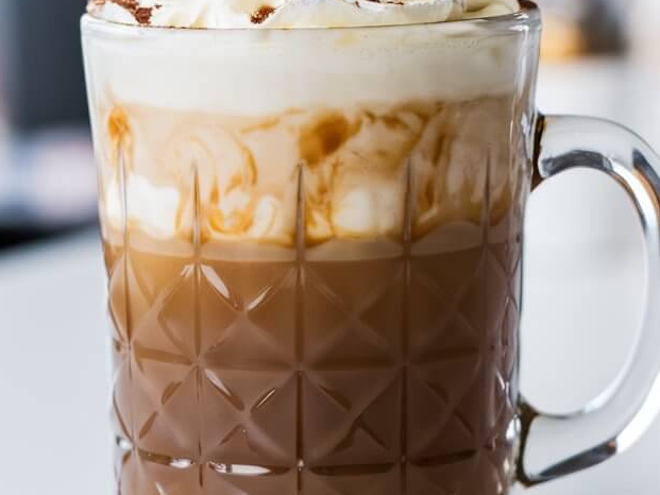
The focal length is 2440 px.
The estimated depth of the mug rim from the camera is 45.3 cm.
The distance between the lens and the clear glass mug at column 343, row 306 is 45.6 cm.
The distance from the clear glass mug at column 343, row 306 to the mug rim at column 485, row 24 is 5.9 cm.
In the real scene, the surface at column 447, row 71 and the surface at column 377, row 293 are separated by 4.4 cm, point to point.
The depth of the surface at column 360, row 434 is 46.0 cm.
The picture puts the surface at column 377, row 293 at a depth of 45.6 cm.
